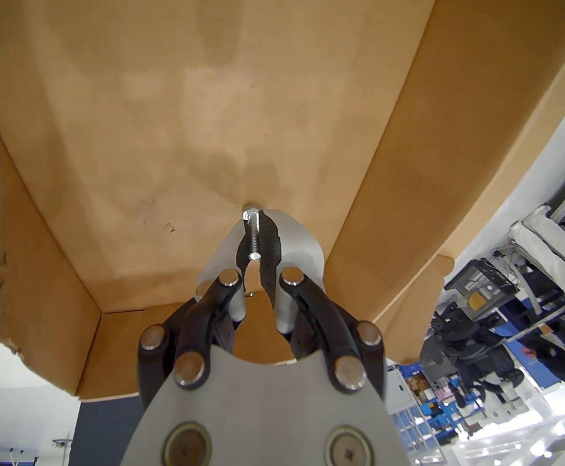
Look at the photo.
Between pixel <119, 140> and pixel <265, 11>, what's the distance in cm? Best guess: 8.8 cm.
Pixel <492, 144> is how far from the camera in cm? Roughly 8.4 cm.
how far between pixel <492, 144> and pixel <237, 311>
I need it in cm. It's about 13.1 cm.
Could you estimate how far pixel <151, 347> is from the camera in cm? Looks like 6.6 cm.
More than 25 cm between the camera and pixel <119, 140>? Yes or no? no
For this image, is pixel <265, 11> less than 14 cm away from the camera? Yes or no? yes
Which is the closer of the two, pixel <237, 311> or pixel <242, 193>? Pixel <237, 311> is closer.
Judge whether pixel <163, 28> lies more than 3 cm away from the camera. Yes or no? yes
